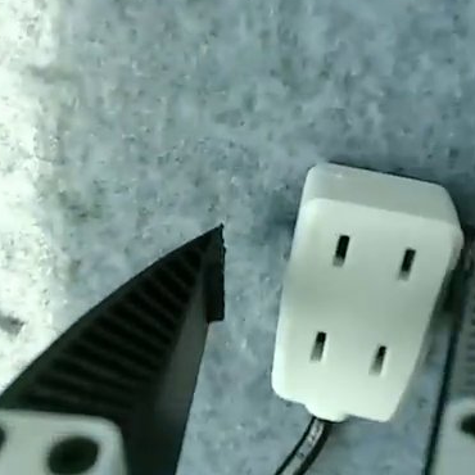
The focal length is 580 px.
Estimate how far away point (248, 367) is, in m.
0.141
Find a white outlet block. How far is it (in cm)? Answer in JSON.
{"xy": [379, 238], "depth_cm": 10.4}
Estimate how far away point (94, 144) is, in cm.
12.7
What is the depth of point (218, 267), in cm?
11.7
